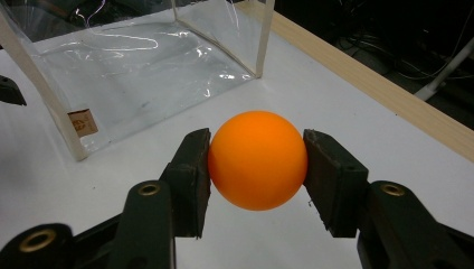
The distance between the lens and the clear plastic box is 32.9 centimeters.
